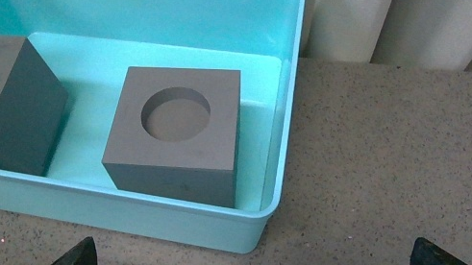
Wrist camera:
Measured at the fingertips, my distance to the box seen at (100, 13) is 38.2 cm.
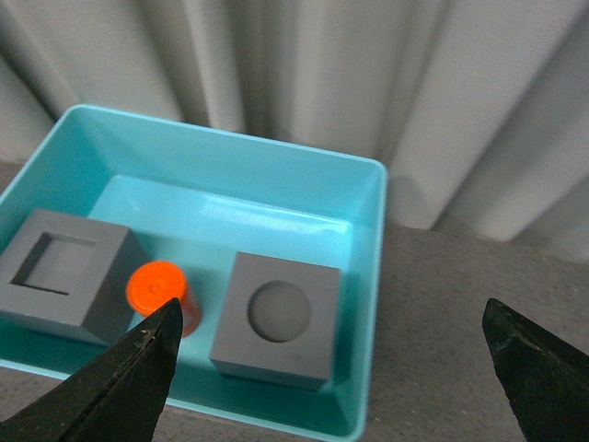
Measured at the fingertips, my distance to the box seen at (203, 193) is 36.0 cm.
